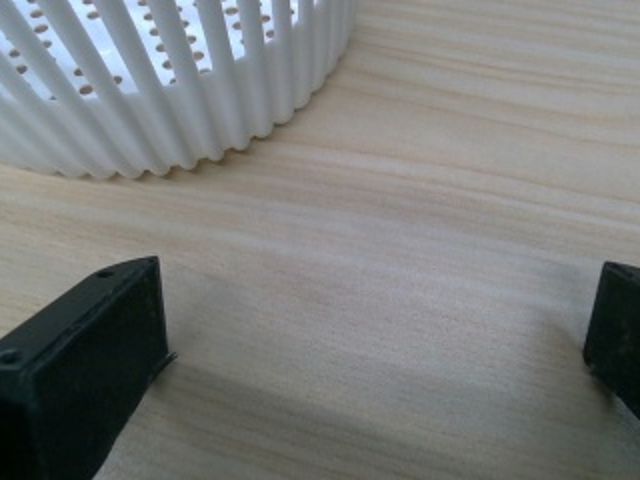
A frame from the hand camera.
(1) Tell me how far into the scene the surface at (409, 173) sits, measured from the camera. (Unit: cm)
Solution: approx. 12 centimeters
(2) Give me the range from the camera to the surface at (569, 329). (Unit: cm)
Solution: approx. 10 centimeters
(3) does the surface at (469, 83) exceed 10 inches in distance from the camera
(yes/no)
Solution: no
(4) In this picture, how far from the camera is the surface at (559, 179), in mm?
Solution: approx. 113 millimeters
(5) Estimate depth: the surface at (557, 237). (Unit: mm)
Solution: approx. 105 millimeters
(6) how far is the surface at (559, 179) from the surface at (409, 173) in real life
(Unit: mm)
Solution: approx. 40 millimeters
